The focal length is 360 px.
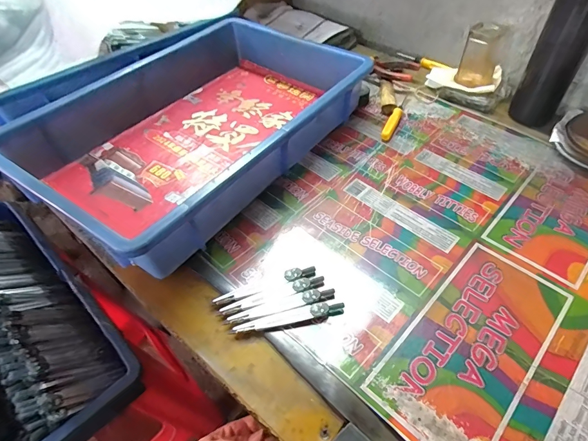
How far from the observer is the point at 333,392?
29.9cm

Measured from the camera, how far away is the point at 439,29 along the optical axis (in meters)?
0.62

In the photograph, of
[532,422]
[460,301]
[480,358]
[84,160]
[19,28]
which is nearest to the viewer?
[532,422]

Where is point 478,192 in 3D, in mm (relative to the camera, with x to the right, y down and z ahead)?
(241, -36, 448)

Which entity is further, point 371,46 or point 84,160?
point 371,46

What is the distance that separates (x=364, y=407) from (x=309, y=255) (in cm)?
16.5

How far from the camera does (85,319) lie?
0.51 metres

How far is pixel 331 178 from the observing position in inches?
18.93

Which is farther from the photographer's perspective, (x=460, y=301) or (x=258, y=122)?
(x=258, y=122)

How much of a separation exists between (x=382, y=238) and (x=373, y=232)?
0.01m

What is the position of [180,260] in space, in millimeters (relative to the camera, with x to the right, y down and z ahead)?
(-120, 44, 390)

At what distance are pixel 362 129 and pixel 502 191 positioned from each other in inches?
8.66

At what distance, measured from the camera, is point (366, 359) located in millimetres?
317

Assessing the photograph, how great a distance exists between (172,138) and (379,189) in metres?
0.31

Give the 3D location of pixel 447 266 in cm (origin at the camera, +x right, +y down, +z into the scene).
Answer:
(17.0, 5.1, 37.7)

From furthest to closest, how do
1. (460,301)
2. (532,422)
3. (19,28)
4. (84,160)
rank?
(19,28) > (84,160) > (460,301) > (532,422)

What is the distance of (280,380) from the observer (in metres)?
0.31

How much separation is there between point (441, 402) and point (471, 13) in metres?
0.58

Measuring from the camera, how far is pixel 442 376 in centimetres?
30.2

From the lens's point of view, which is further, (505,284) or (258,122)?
(258,122)

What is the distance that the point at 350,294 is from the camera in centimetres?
36.2

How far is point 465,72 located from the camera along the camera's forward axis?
0.58 meters

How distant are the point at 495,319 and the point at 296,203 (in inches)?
10.19
